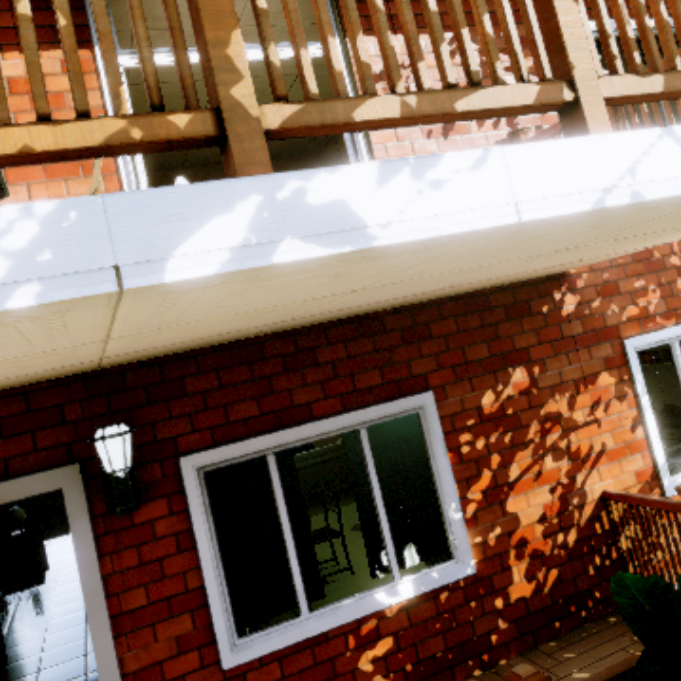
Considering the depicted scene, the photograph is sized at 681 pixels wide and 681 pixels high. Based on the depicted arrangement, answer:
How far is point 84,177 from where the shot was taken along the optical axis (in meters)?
3.99

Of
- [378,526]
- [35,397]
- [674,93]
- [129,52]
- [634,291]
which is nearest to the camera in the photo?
[674,93]

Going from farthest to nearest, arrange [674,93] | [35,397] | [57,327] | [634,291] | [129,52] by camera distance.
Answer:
1. [634,291]
2. [129,52]
3. [35,397]
4. [674,93]
5. [57,327]

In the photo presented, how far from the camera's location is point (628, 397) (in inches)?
222

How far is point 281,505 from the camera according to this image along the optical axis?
434cm

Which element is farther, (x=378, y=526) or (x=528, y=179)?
(x=378, y=526)

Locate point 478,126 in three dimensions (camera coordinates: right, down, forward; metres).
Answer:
(1.18, -1.87, 5.34)

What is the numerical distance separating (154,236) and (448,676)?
4541 millimetres

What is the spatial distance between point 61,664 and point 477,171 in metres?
6.90

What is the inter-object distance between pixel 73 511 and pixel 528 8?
11.9 ft

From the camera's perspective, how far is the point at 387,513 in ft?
15.8

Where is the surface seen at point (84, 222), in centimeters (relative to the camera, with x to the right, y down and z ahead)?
(-51, -24, 116)

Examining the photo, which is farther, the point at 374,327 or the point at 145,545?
the point at 374,327

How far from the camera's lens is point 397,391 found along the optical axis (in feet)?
15.6

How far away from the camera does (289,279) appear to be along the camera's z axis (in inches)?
64.6

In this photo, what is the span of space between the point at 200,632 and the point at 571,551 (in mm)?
3047

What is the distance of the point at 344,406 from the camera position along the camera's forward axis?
4586mm

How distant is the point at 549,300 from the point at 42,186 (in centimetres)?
415

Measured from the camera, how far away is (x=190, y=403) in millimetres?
4137

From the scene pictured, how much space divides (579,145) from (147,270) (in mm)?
1202

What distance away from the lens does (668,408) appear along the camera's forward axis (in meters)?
8.34

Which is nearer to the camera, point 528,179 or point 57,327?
point 57,327

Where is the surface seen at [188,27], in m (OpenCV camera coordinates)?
(-1.43, -2.93, 5.41)
